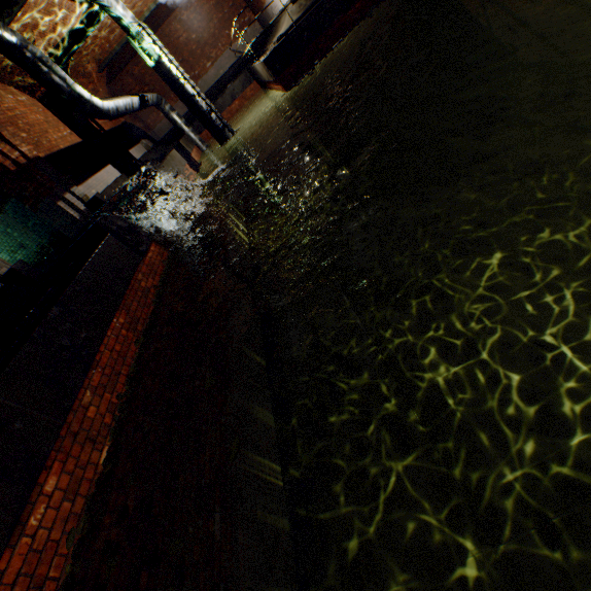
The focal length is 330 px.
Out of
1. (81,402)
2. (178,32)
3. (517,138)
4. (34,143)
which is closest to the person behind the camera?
(81,402)

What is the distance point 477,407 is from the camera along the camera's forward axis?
531 cm

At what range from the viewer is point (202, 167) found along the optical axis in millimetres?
16170

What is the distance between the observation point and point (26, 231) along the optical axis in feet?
33.8

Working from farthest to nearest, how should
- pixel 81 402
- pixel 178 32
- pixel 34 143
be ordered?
pixel 178 32 → pixel 34 143 → pixel 81 402

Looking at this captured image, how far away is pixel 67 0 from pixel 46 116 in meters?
3.61

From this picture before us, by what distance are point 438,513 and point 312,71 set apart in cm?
1237

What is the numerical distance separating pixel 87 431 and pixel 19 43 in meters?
9.02

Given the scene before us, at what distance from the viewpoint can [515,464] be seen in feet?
14.7

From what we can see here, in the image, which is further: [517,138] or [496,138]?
[496,138]

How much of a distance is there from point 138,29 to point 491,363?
15.3 m

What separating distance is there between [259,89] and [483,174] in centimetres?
1637

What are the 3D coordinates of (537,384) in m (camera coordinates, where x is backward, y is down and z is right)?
(-4.99, 1.39, 3.77)

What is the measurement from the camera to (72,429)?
11.2 ft

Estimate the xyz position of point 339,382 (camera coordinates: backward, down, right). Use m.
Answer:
(-7.01, 1.87, 0.95)

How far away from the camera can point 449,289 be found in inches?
280

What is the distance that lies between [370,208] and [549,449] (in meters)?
8.71

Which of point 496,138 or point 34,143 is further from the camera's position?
point 34,143

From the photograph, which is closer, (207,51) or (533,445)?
(533,445)

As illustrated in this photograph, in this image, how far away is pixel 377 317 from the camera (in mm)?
7837

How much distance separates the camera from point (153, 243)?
24.1ft

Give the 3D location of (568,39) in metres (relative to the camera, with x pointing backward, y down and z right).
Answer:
(-7.23, -5.67, 6.07)

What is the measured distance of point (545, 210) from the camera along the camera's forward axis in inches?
264
